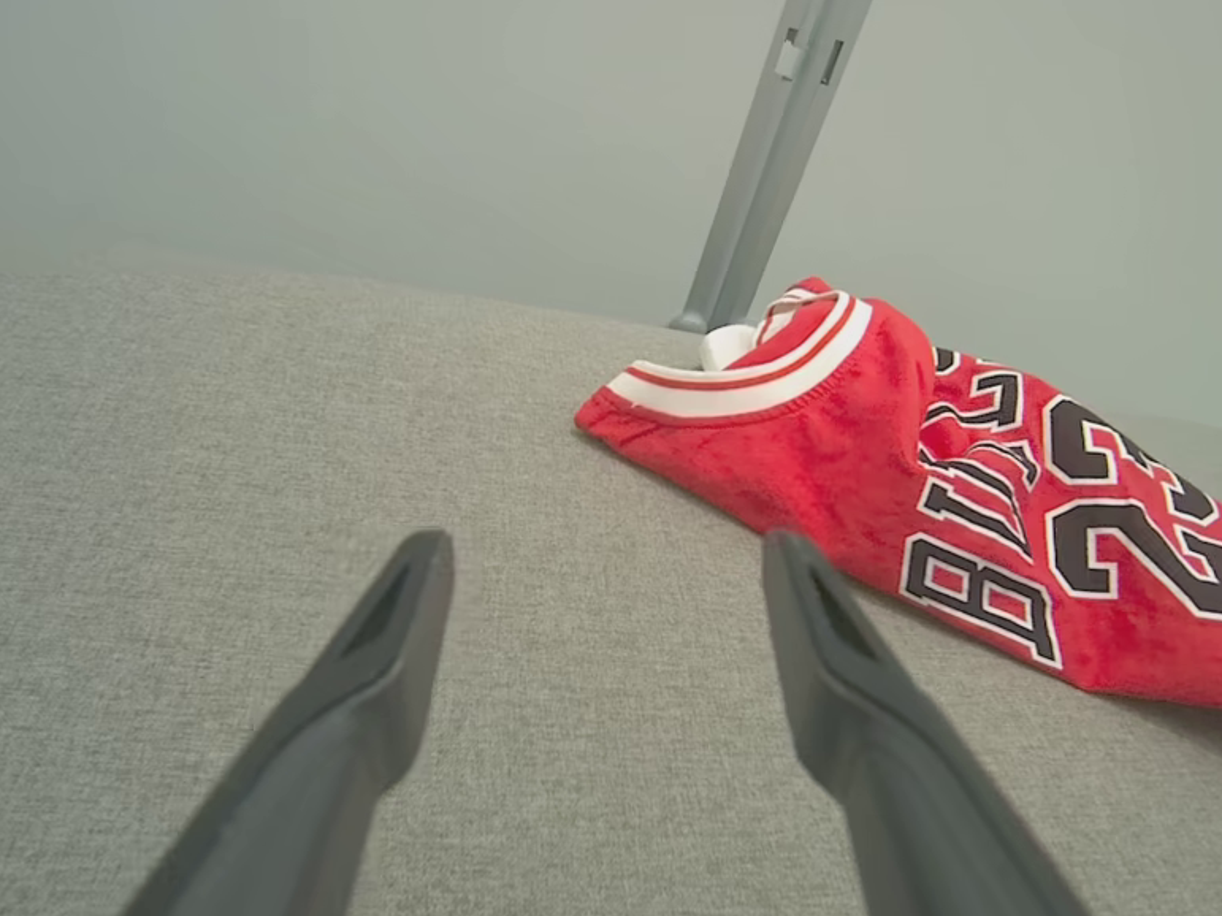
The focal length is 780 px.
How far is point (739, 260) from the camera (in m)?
0.734
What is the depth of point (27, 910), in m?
0.158
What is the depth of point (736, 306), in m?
0.766
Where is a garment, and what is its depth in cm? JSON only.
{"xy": [869, 439], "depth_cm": 28.1}
